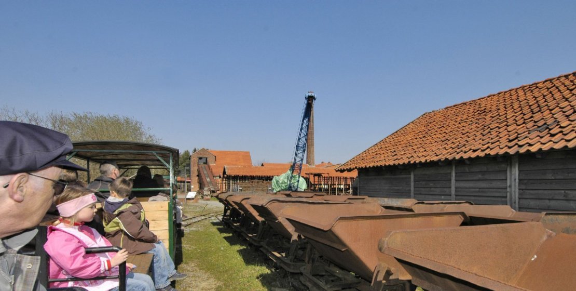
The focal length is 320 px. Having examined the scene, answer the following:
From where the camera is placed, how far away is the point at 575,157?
603 cm

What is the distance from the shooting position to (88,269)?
8.75 ft

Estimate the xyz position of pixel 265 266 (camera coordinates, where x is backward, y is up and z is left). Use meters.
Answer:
(-6.85, -2.58, 0.48)

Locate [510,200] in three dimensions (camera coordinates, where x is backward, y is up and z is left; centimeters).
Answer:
(-730, -126, -508)

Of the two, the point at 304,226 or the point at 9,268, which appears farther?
the point at 304,226

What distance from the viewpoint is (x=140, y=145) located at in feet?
19.2

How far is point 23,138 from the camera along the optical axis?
1.30 metres

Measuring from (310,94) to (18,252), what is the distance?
34.4 metres

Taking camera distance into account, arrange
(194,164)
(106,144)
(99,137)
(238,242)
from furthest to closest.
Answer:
(194,164), (99,137), (238,242), (106,144)

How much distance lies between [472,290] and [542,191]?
6269 mm

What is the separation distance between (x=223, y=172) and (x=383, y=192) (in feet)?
98.5

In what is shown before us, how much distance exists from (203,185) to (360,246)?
38.1 metres

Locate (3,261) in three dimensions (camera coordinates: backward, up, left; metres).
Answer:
(-1.33, -0.48, 1.18)

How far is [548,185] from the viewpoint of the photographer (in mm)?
6500

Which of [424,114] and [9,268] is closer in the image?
[9,268]

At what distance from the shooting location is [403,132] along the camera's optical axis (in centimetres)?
1448

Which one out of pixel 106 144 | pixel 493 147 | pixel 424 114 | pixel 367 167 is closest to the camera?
pixel 106 144

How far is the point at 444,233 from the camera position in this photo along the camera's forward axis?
248 centimetres

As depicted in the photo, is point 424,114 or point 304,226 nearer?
point 304,226

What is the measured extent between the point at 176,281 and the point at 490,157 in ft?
24.6

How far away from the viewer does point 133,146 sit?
6168 millimetres

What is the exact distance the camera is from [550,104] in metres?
8.04

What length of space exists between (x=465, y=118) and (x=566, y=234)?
874 centimetres
